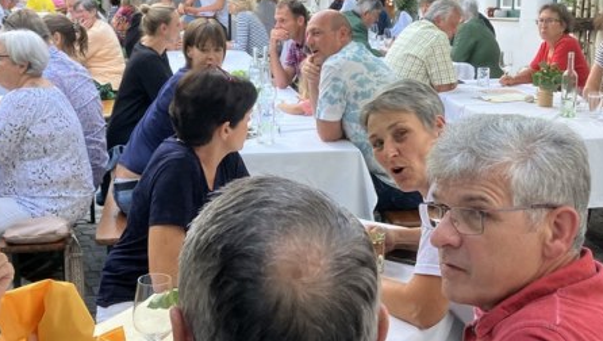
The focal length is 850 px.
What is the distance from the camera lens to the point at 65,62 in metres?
5.80

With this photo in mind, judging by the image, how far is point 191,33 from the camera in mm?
5452

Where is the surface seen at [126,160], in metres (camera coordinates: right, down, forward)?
(-0.91, -0.05, 4.36)

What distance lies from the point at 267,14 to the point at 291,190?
10.6 meters

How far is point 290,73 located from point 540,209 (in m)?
5.89

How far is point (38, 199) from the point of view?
4.34 meters

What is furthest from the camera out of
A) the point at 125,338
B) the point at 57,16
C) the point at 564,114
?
the point at 57,16

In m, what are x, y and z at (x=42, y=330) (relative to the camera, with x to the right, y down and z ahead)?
(-0.58, 0.36, 1.90)

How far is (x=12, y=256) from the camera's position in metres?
4.23

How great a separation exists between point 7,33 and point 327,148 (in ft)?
6.12

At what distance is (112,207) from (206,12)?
854 centimetres

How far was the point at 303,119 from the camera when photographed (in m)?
5.66

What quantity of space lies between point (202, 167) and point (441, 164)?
52.5 inches

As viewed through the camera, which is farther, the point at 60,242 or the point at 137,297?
the point at 60,242

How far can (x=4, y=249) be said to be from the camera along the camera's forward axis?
4135mm

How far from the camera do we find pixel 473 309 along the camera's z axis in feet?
7.74

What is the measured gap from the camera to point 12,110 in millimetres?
4172

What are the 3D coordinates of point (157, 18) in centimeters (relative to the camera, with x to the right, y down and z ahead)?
(-102, -108, 596)

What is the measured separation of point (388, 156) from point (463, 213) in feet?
4.03

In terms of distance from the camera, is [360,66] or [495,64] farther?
[495,64]

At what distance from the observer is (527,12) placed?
11296 mm

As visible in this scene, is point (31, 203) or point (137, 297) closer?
point (137, 297)

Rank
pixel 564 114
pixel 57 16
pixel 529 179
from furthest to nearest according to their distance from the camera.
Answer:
pixel 57 16
pixel 564 114
pixel 529 179
